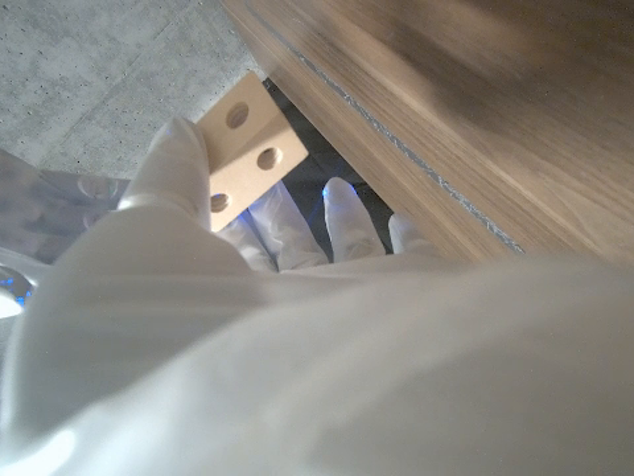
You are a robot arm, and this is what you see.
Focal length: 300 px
Out of the spot at pixel (337, 83) and the spot at pixel (93, 50), closest to the camera is the spot at pixel (337, 83).
The camera depth at the spot at pixel (330, 90) is 0.396 metres.
In the depth comparison of the spot at pixel (428, 24) and the spot at pixel (386, 152), the closer one is the spot at pixel (428, 24).
Relative to the camera, the spot at pixel (0, 333) sits at a depth of 0.925 metres.
